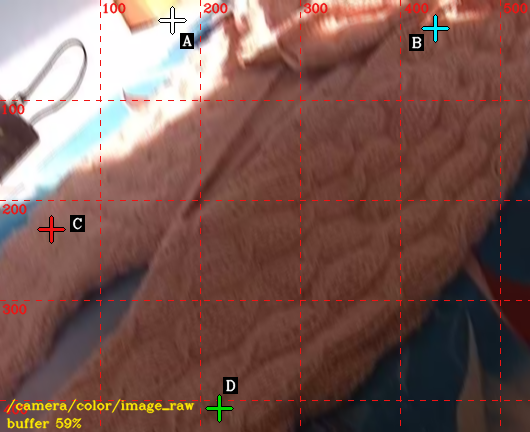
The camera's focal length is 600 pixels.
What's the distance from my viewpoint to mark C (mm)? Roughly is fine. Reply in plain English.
The range from the camera to mark C is 300 millimetres.

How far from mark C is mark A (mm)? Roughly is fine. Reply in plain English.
The Euclidean distance from mark A to mark C measures 366 millimetres.

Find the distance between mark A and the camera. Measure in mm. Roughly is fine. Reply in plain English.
The camera sees mark A at a depth of 598 millimetres.

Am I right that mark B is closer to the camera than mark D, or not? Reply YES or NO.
NO.

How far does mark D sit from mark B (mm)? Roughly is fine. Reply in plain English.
Measured in 3D, the distance from mark B to mark D is 222 millimetres.

